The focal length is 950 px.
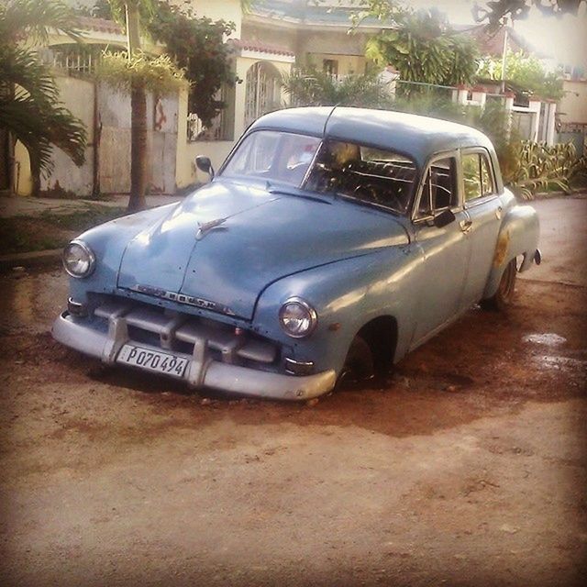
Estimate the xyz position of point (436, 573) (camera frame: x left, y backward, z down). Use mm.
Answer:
(-483, -3227, 950)

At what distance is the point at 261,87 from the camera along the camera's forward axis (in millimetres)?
15852

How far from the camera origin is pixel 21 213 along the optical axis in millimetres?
9758

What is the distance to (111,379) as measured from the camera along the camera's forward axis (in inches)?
199

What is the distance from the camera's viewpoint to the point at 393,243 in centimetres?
524

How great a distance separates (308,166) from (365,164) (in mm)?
337

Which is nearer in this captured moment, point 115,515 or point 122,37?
point 115,515

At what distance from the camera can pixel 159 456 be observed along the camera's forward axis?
409cm

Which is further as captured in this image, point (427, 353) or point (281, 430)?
point (427, 353)

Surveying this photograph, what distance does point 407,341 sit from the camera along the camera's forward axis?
212 inches

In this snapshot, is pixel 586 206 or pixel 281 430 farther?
pixel 586 206

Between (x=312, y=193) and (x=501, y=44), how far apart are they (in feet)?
61.1

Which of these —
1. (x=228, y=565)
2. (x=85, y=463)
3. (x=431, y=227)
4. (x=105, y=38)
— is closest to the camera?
(x=228, y=565)

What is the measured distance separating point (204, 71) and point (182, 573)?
11951 mm

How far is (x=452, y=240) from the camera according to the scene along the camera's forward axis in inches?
229

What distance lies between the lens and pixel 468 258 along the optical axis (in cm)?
614

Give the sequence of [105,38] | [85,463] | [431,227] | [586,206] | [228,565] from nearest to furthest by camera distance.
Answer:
[228,565] < [85,463] < [431,227] < [105,38] < [586,206]

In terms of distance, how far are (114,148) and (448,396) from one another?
792 centimetres

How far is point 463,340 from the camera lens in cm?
667

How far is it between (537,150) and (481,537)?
52.3 ft

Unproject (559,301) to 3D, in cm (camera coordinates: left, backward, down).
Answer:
(-227, -811, 7)

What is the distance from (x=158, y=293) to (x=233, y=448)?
38.6 inches

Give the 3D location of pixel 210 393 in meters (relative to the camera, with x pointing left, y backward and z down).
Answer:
(0.43, -4.88, 0.51)
